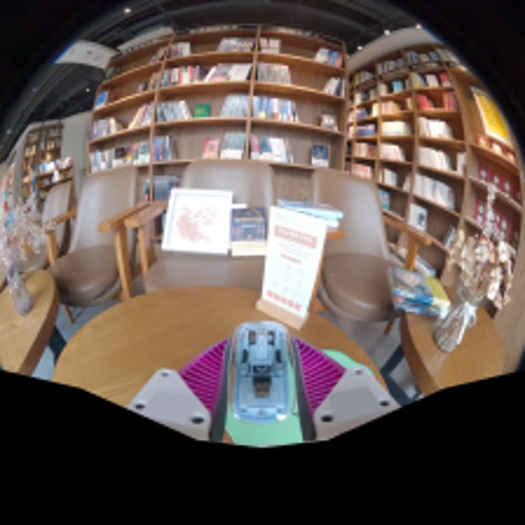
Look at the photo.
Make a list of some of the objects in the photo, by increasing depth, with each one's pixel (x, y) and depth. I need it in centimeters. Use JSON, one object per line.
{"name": "white sign with wooden base", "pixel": [296, 242], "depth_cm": 34.3}
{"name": "dark blue book", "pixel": [411, 284], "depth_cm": 47.7}
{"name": "brown leather chair", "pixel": [355, 287], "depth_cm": 72.4}
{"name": "white framed picture", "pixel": [198, 219], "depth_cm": 86.3}
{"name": "dark blue book", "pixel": [249, 223], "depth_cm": 87.9}
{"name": "brown leather chair", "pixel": [251, 181], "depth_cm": 91.8}
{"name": "dark blue book", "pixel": [319, 153], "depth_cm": 171.8}

